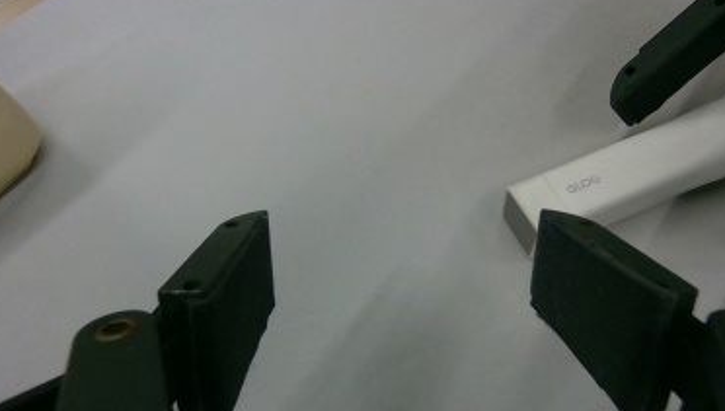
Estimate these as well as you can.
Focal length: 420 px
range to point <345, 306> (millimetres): 142
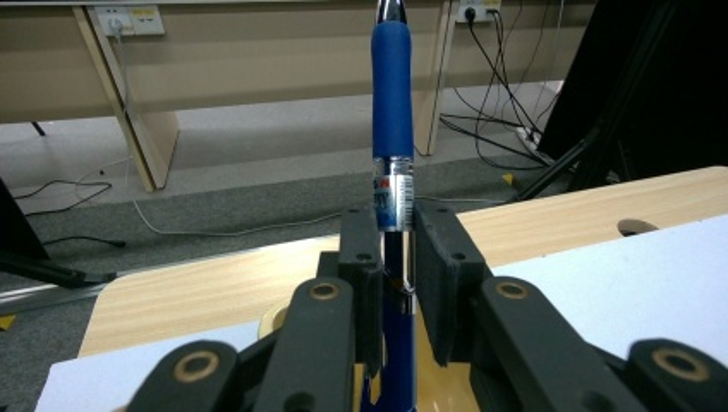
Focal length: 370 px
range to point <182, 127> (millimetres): 1957
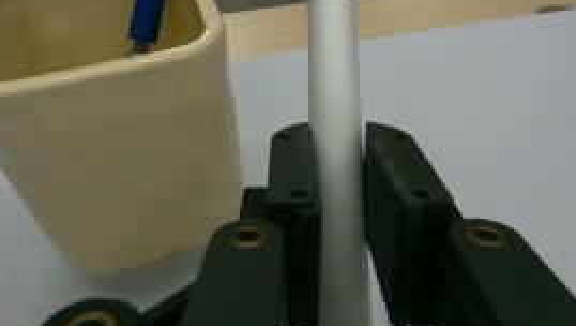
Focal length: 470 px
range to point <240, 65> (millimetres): 321
